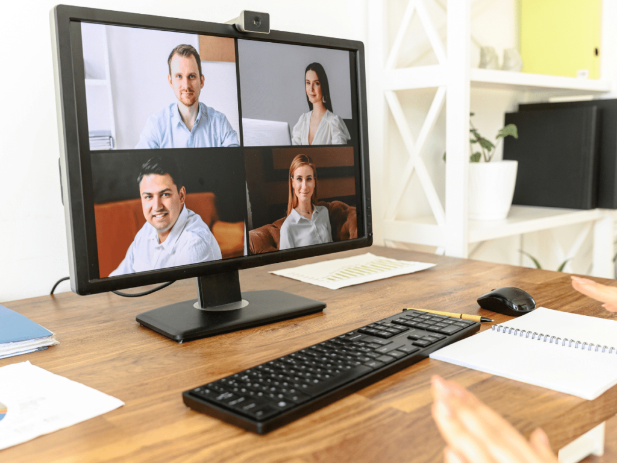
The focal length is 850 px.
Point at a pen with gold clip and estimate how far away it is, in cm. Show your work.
Pixel: (454, 314)
Opposite edges: (405, 308), (494, 320)
Size in the image = √((494 - 405)² + (320 - 308)²) = 90 px
Real size ≈ 12.6 cm
Distance = focal length × real size / size in the image = 850 × 12.6 / 90 = 119.0 cm
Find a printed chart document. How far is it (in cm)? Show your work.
Pixel: (351, 271)
Opposite edges: (270, 272), (434, 264)
Size in the image = √((434 - 270)² + (272 - 264)²) = 164 px
Real size ≈ 29.9 cm
Distance = focal length × real size / size in the image = 850 × 29.9 / 164 = 155.0 cm
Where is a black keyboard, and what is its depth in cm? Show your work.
Pixel: (325, 371)
Opposite edges: (199, 411), (478, 322)
Size in the image = √((478 - 199)² + (411 - 322)²) = 293 px
Real size ≈ 34.5 cm
Distance = focal length × real size / size in the image = 850 × 34.5 / 293 = 100.1 cm
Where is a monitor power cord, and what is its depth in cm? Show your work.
Pixel: (120, 292)
Opposite edges: (52, 287), (174, 281)
Size in the image = √((174 - 52)² + (287 - 281)²) = 122 px
Real size ≈ 19.7 cm
Distance = focal length × real size / size in the image = 850 × 19.7 / 122 = 137.3 cm
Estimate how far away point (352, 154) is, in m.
1.368
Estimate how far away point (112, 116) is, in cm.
111.1
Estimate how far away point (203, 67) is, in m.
1.184
